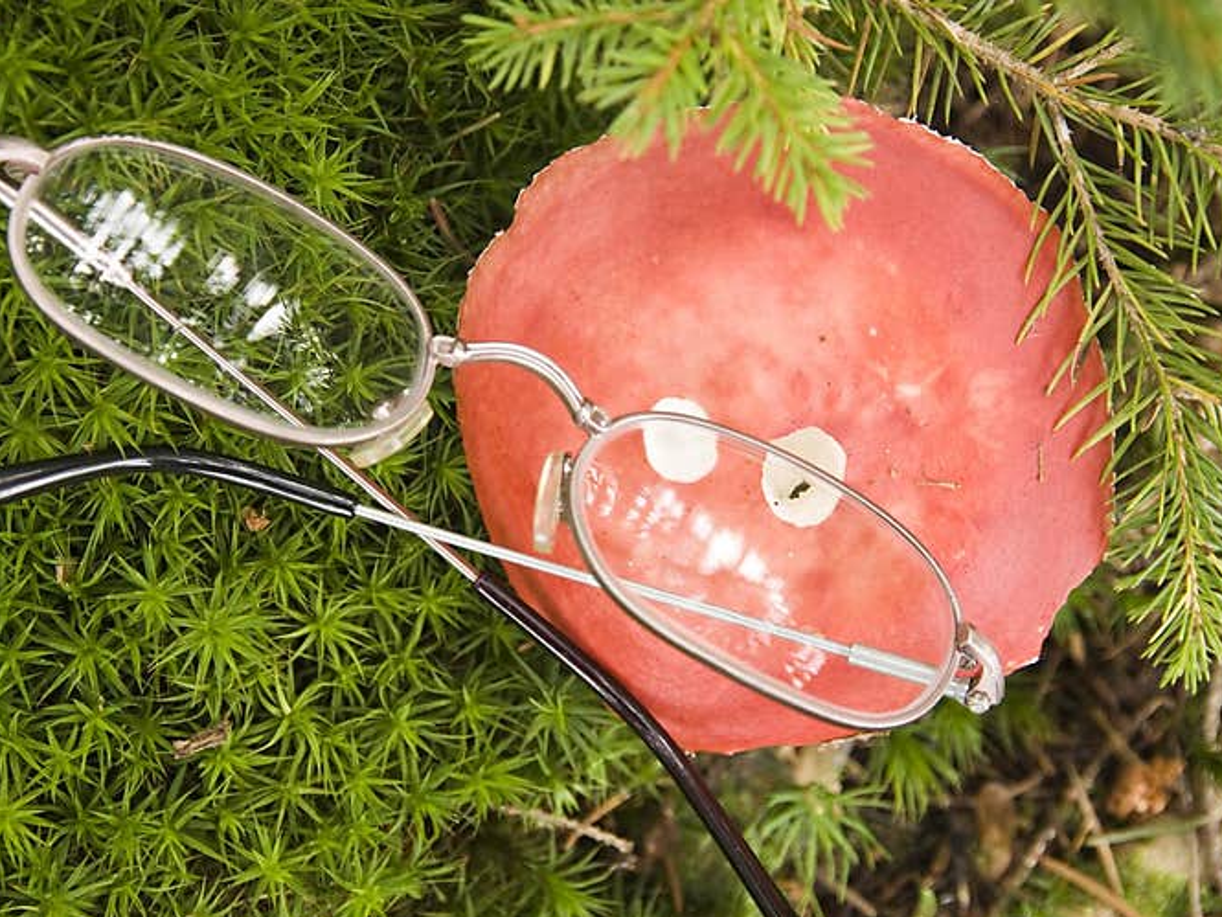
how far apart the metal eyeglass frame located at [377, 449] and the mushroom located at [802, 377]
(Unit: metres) 0.051
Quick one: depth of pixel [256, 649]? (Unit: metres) 0.259
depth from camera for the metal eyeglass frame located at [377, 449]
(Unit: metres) 0.244
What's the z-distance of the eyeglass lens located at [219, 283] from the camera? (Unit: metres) 0.239
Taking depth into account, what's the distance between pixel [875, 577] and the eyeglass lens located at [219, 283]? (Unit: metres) 0.084
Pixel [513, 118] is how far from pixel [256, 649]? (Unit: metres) 0.077
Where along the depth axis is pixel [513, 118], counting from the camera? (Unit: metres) 0.266
